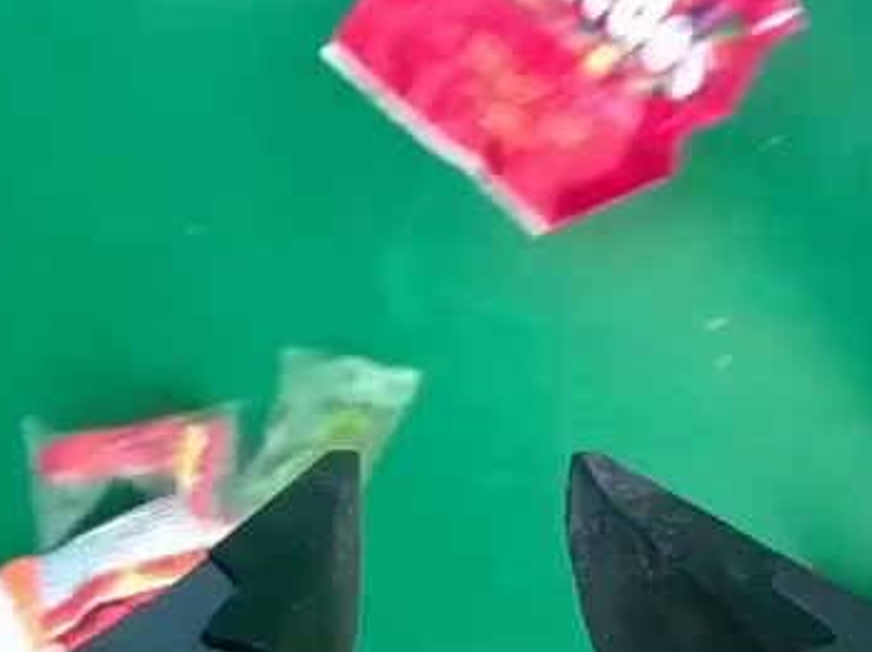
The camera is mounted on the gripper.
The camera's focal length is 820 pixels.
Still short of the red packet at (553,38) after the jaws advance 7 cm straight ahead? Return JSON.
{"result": true}

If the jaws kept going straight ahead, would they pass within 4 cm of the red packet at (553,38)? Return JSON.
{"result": false}

